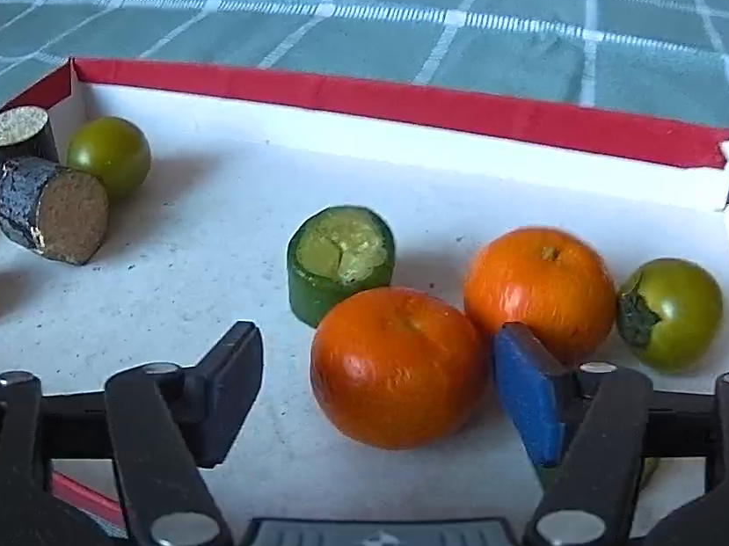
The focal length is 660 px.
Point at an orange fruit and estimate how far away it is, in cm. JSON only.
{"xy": [397, 360], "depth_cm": 14.8}
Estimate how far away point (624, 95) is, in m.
0.33
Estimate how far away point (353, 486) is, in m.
0.15
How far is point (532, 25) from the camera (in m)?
0.40
